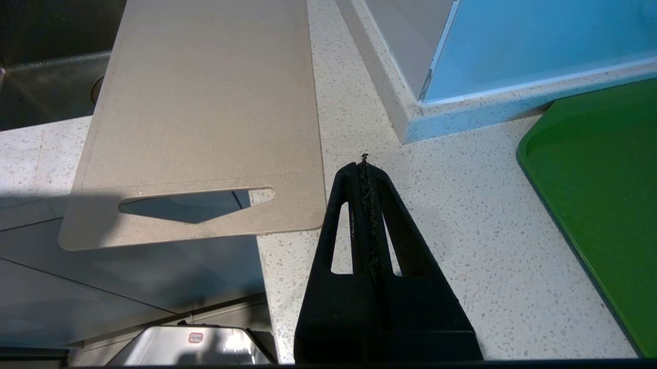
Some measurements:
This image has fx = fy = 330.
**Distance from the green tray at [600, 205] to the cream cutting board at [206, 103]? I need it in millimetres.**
Approx. 440 mm

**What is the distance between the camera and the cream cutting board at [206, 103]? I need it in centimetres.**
Approx. 38.6 cm

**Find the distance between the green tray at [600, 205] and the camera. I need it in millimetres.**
Approx. 336 mm

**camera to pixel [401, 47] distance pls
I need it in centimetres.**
Approx. 33.7 cm

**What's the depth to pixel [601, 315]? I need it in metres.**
Approx. 0.287 m

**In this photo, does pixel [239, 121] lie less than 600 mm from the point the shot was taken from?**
Yes

